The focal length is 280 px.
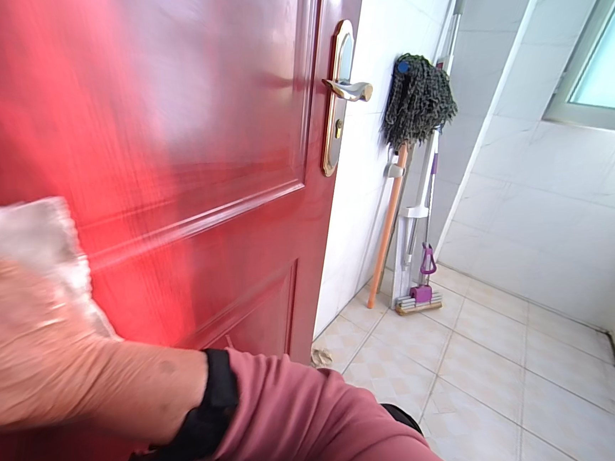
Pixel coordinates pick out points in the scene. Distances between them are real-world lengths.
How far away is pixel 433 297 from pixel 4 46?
1.543m

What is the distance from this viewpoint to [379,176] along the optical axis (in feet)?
3.768

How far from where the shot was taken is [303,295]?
0.599 meters

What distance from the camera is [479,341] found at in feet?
4.121

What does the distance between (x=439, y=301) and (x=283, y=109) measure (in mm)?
1351

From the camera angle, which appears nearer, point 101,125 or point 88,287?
point 101,125

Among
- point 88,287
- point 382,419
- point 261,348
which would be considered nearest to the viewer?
point 88,287

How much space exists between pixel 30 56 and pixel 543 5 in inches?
72.44

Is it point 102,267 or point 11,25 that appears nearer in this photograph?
point 11,25

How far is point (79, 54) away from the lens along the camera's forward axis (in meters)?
0.177

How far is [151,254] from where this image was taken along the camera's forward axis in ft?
0.876

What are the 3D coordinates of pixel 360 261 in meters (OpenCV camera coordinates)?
(0.252, 0.147, 1.352)

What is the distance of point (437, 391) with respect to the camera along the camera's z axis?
1.034 meters

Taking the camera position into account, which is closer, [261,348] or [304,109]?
[304,109]

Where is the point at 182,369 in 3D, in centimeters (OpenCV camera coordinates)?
(-10.0, 11.1, 22.7)

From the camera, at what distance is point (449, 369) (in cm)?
112.6

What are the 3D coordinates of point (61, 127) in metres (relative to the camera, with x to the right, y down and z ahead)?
(-0.158, -0.066, 0.182)

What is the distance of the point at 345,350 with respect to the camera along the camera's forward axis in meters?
1.163

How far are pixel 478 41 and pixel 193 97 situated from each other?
137.8cm

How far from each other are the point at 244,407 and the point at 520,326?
1473mm

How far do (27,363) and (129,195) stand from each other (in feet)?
0.416

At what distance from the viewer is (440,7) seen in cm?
106.1

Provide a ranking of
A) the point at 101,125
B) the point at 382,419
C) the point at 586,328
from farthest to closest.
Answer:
the point at 586,328
the point at 382,419
the point at 101,125
